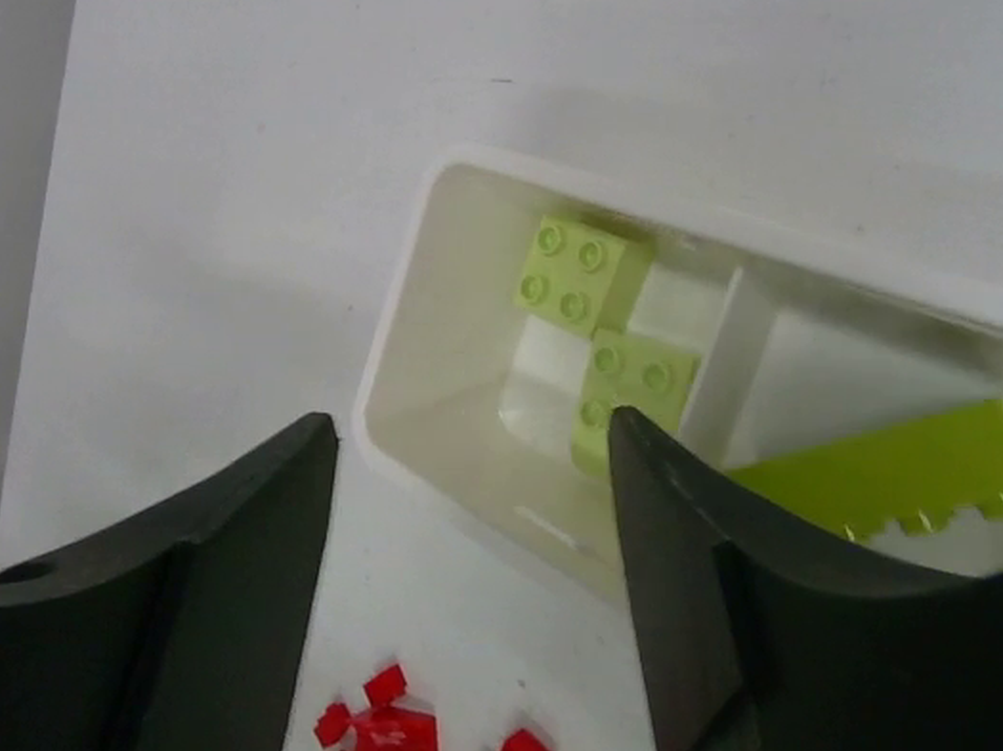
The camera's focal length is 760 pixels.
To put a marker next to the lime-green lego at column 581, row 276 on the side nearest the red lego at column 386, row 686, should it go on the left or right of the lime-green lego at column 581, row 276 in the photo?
Left.
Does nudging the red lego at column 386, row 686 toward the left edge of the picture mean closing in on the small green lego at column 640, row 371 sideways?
No.
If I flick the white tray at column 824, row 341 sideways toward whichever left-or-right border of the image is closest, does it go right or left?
Right.
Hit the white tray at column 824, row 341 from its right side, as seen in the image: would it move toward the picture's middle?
Yes.
